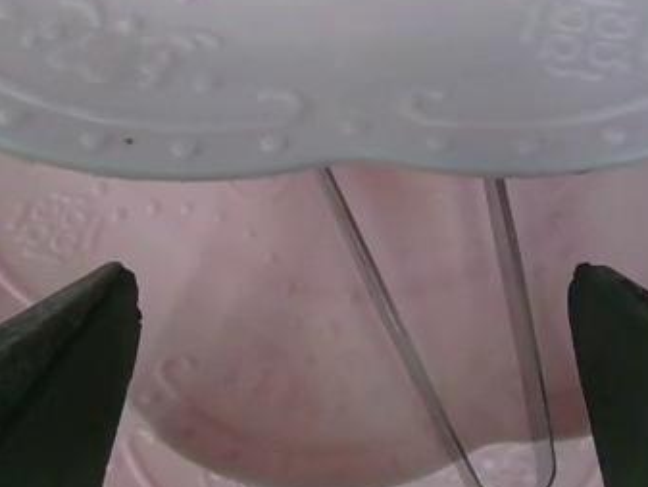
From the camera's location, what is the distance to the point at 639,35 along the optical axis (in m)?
0.08

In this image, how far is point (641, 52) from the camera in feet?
0.25

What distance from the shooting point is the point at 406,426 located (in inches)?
6.30

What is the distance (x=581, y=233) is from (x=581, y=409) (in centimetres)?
3.8

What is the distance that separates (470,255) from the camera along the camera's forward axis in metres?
0.18

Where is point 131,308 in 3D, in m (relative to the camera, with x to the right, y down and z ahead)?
(-0.034, 0.011, 0.151)

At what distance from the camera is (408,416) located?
0.16m

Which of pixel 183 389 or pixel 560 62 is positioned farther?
pixel 183 389

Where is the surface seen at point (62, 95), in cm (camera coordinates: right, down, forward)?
(-2.3, -1.3, 7.5)

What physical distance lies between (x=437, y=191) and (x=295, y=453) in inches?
2.48

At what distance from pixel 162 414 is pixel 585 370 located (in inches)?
3.02

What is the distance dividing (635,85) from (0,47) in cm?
5.9

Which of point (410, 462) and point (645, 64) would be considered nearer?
point (645, 64)

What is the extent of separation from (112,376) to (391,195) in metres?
0.07

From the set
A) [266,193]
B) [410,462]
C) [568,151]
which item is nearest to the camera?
[568,151]

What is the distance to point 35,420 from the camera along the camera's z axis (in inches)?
4.20

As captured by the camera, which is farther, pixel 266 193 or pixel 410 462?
pixel 266 193

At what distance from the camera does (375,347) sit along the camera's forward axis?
0.559 ft

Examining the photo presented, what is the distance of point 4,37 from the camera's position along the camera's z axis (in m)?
0.08

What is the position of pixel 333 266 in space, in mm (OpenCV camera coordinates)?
(2, 5, 179)

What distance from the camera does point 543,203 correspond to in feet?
0.59

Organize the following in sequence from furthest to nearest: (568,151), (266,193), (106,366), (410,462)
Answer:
(266,193) > (410,462) > (106,366) > (568,151)
